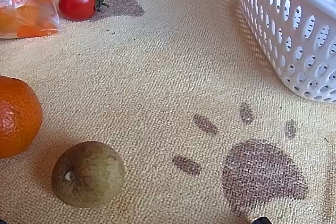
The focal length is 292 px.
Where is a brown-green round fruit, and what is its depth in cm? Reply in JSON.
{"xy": [88, 174], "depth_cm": 10.4}
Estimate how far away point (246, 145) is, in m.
0.14
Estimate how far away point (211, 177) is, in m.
0.13
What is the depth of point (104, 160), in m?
0.11
